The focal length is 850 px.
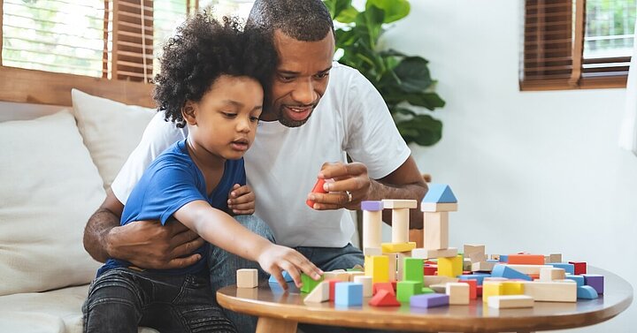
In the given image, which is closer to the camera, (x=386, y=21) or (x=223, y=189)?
(x=223, y=189)

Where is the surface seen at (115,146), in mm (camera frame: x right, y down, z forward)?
(-577, -58, 2410)

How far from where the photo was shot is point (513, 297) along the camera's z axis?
1069 millimetres

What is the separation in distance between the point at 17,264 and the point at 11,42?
0.84 meters

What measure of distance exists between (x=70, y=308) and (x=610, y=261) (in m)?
1.93

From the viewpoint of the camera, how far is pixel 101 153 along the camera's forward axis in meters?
2.39

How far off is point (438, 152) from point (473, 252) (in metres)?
1.89

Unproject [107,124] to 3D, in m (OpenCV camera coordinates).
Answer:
(-0.60, -0.12, 2.42)

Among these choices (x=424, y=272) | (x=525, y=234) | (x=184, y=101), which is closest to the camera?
(x=424, y=272)

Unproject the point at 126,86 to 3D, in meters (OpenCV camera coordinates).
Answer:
(-0.60, -0.25, 2.66)

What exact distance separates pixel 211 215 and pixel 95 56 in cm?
161

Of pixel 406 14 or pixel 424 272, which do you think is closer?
pixel 424 272

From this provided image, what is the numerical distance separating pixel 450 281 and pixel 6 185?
123 cm

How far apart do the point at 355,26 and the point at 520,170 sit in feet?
2.75

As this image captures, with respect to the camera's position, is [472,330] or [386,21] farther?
[386,21]

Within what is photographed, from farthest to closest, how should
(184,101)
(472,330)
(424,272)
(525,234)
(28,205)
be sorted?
1. (525,234)
2. (28,205)
3. (184,101)
4. (424,272)
5. (472,330)

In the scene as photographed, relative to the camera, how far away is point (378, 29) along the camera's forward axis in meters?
3.30

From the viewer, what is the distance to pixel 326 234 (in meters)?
1.93

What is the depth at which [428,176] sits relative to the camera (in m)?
3.18

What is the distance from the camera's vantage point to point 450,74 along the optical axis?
3316mm

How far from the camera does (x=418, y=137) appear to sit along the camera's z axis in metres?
3.32

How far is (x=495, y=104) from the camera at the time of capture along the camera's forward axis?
320cm

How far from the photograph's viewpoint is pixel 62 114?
7.76 feet
